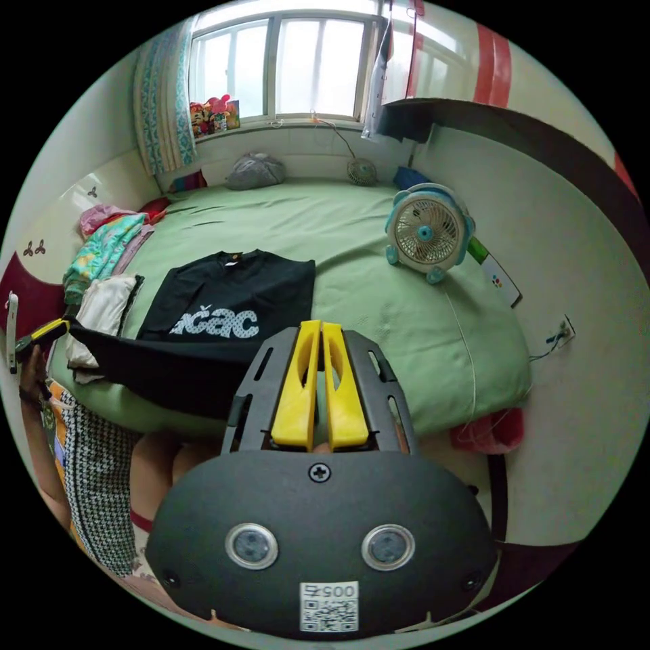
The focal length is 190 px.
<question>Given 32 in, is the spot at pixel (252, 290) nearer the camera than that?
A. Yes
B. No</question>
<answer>A.</answer>
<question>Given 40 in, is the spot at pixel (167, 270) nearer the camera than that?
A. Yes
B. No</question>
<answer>A.</answer>
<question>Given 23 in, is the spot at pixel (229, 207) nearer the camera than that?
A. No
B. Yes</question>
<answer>A.</answer>
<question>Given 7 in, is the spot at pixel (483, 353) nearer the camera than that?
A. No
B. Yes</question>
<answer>A.</answer>
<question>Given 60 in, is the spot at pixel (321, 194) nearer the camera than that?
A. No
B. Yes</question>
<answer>B.</answer>
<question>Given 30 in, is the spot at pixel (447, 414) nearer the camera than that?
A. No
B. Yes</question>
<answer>B.</answer>
